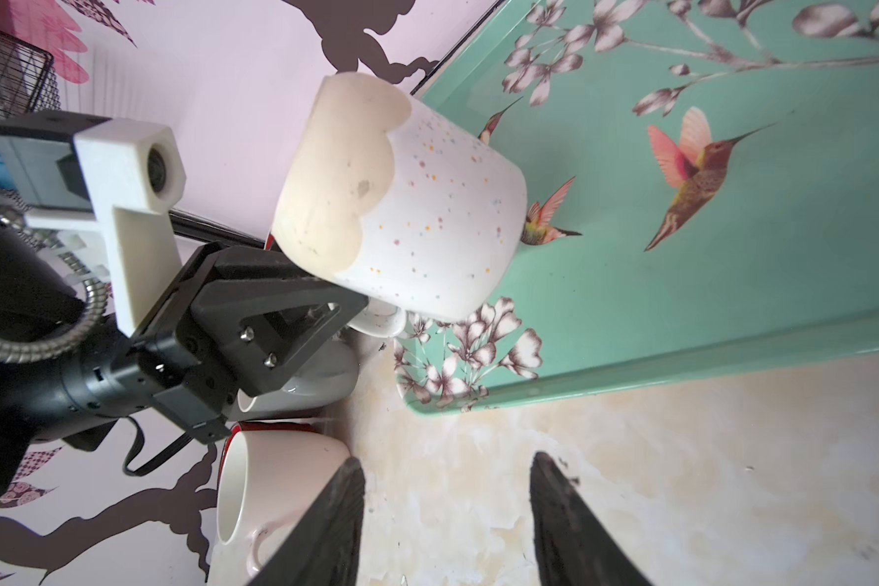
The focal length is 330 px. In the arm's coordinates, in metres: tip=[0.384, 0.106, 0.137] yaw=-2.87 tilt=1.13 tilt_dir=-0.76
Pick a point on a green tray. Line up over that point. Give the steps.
Green tray: pixel (790, 277)
Going straight down, the gripper lands at: (615, 458)
Error right in the image ≈ 0.086 m
Error up in the image ≈ 0.064 m
Image right, in the arm's axes = (cos(yaw), sin(yaw)) = (cos(-2.87), sin(-2.87)) = (-0.963, -0.268)
Image up, in the arm's axes = (-sin(yaw), cos(yaw)) = (0.268, -0.963)
Move = error right · image right + error up · image up = 0.086 · (-0.963, -0.268) + 0.064 · (0.268, -0.963) = (-0.066, -0.085) m
Target = tip + move = (0.384, 0.106) + (-0.066, -0.085) = (0.318, 0.021) m
Length of the move = √((-0.066)² + (-0.085)²) = 0.108 m
Lined up to begin with (within 0.02 m)? 0.108 ≥ 0.02, so no
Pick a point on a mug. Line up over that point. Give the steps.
Mug: pixel (403, 203)
Going straight down, the gripper lands at: (615, 458)
Error right in the image ≈ -0.003 m
Error up in the image ≈ 0.081 m
Image right, in the arm's axes = (cos(yaw), sin(yaw)) = (cos(-2.87), sin(-2.87)) = (-0.963, -0.268)
Image up, in the arm's axes = (-sin(yaw), cos(yaw)) = (0.268, -0.963)
Move = error right · image right + error up · image up = -0.003 · (-0.963, -0.268) + 0.081 · (0.268, -0.963) = (0.025, -0.077) m
Target = tip + move = (0.384, 0.106) + (0.025, -0.077) = (0.409, 0.029) m
Length of the move = √(0.025² + (-0.077)²) = 0.081 m
Lined up to begin with (within 0.02 m)? 0.081 ≥ 0.02, so no
